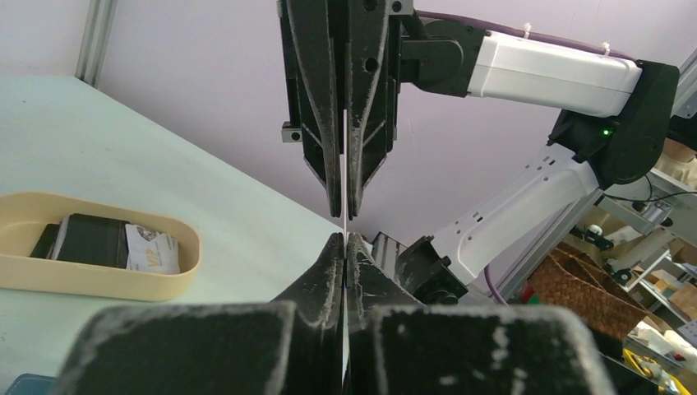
> distance camera the beige oval tray at pixel <177, 280>
Give it in cm. Answer in a sentence.
I'd say 35.9 centimeters.
> I'm trying to tell which is farther from the camera, the black card at pixel <85, 239> or pixel <246, 372>. Answer in a sentence.
The black card at pixel <85, 239> is farther.
> depth from camera for the whitish card at pixel <152, 249>
Give it in cm. Answer in a sentence.
I'd estimate 39.2 centimeters.
> Is pixel <167, 277> less than 70 centimeters out from the lens?
Yes
> How much distance separates the camera from pixel <452, 282>? Give it in cm. Tell me briefly.
Somewhere near 42.6 centimeters.
> The black card at pixel <85, 239> is how far from pixel <452, 282>? Give it in cm. Answer in a sentence.
It comes to 40.2 centimeters.
